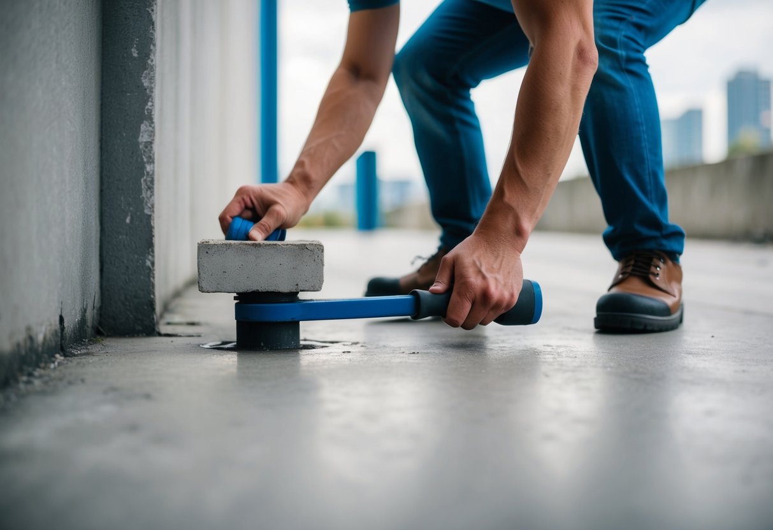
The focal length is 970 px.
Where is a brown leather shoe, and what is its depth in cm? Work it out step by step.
Location: (642, 295)
Edges: (603, 330), (678, 264)
Size in the image = sqrt((678 - 603)^2 + (330 - 264)^2) = 100 px
True size ≈ 16.5 cm
Distance = focal length * true size / size in the image = 970 * 16.5 / 100 = 160.1 cm
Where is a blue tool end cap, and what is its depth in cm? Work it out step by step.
Location: (245, 229)
Edges: (228, 229), (286, 235)
Size in the image = sqrt((286 - 228)^2 + (235 - 229)^2) = 58 px
True size ≈ 8.4 cm
Distance = focal length * true size / size in the image = 970 * 8.4 / 58 = 140.5 cm
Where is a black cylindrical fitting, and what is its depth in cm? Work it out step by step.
Location: (267, 329)
Edges: (236, 299), (296, 349)
Size in the image = sqrt((296 - 236)^2 + (349 - 299)^2) = 78 px
True size ≈ 11.0 cm
Distance = focal length * true size / size in the image = 970 * 11.0 / 78 = 136.8 cm
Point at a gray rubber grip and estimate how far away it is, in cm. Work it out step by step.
Location: (506, 318)
Edges: (417, 304), (540, 307)
Size in the image = sqrt((540 - 417)^2 + (307 - 304)^2) = 123 px
True size ≈ 17.7 cm
Distance = focal length * true size / size in the image = 970 * 17.7 / 123 = 139.6 cm
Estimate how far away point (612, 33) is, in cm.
161.6
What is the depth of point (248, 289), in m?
1.292
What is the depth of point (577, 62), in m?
1.375
